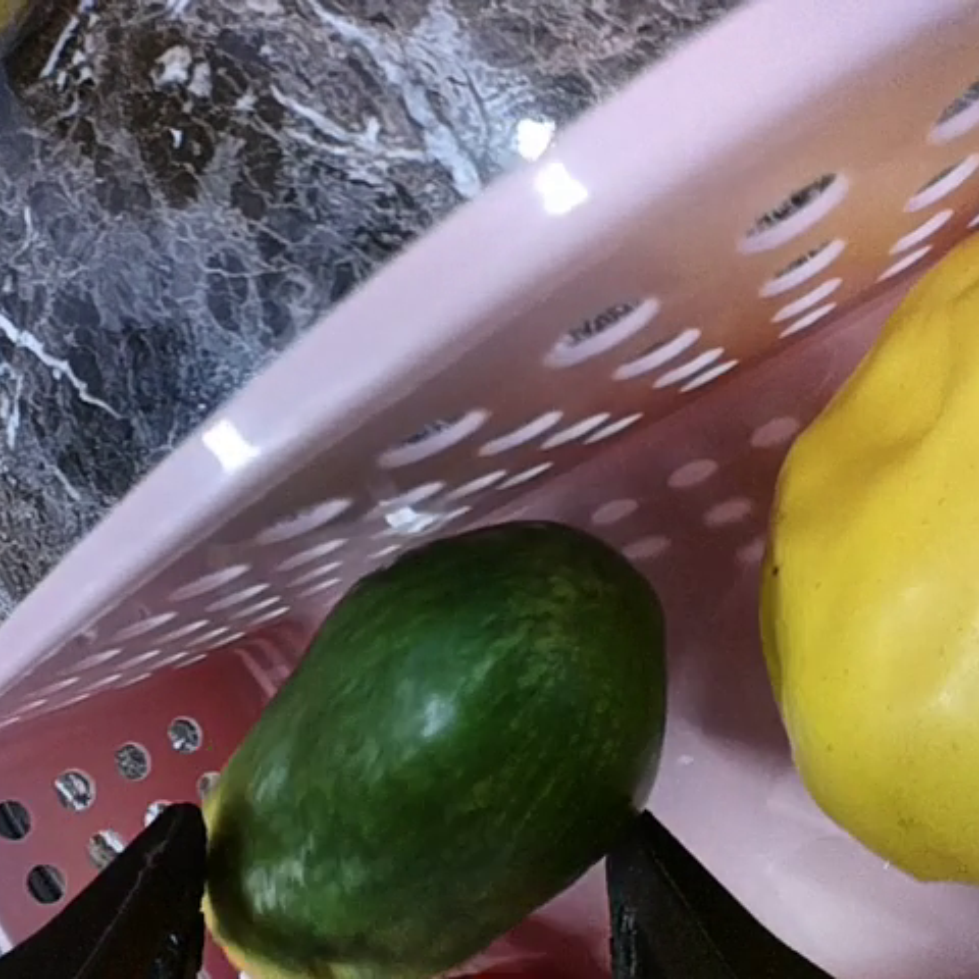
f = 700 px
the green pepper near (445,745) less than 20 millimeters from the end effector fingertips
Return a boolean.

false

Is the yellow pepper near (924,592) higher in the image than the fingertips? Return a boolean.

true

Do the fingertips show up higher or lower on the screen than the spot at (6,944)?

higher

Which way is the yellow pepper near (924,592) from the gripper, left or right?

right

